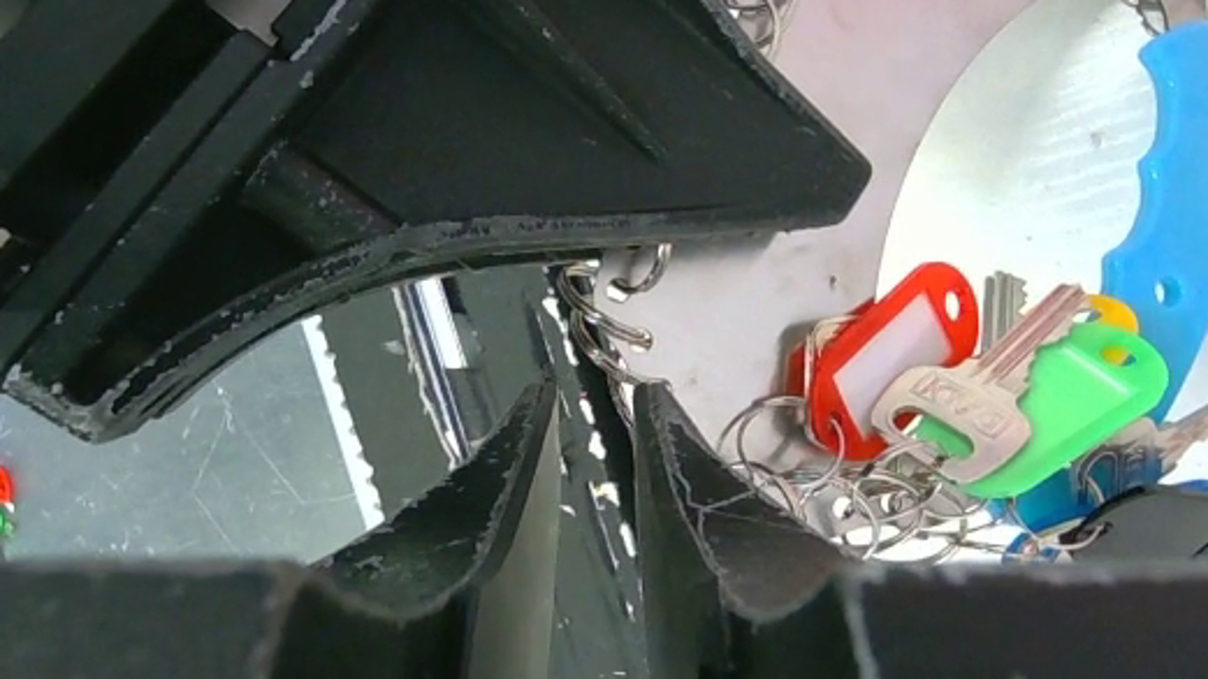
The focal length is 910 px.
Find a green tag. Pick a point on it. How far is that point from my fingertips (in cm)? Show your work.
Where the fingertips would meet: at (595, 399), depth ≈ 14.9 cm
Green tag: at (1083, 397), depth ≈ 14.9 cm
Ahead = object depth − fingertip depth = 14.9 − 14.9 = 0.0 cm
Right of the fingertips ≈ 8.1 cm
Down from the fingertips ≈ 0.0 cm
Straight-line distance = √(ahead² + right² + down²) = √(0.0² + 8.1² + 0.0²) = 8.1 cm
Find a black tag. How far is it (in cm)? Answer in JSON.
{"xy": [1151, 524], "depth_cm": 16.9}
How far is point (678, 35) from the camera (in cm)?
13.7
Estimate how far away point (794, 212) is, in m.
0.144
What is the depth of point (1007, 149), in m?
0.223
